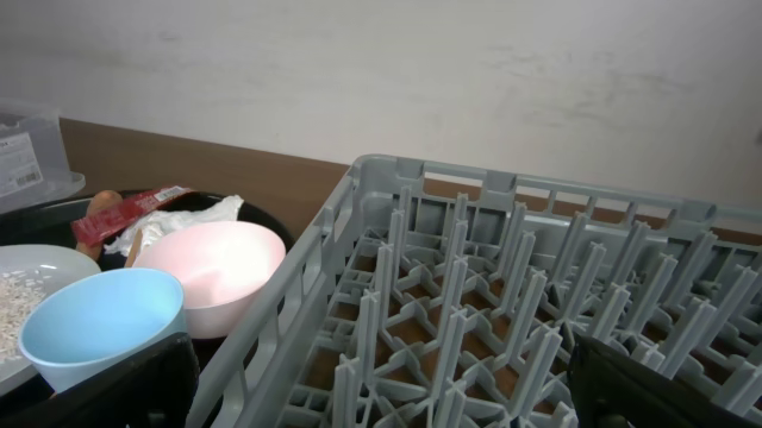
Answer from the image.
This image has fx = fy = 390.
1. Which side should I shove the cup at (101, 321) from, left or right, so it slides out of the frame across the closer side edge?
right
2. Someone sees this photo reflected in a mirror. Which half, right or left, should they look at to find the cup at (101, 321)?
right
